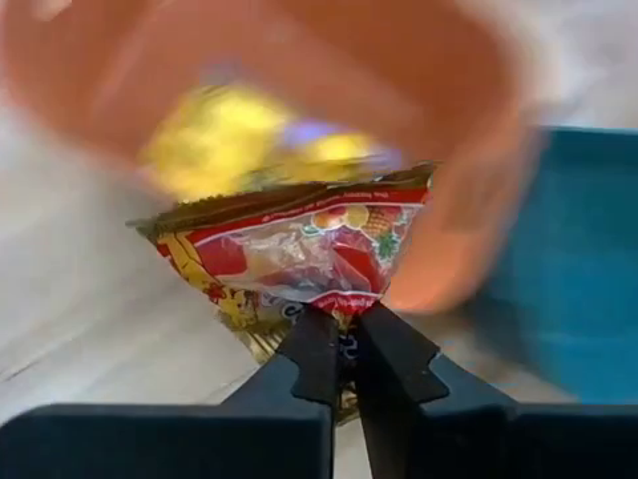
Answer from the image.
[INFO] front-most of point (104,273), the red candy packet located at (319,246): The red candy packet located at (319,246).
[INFO] depth at point (597,159): 0.305 m.
[INFO] front-most of point (221,105), point (265,379): Point (265,379).
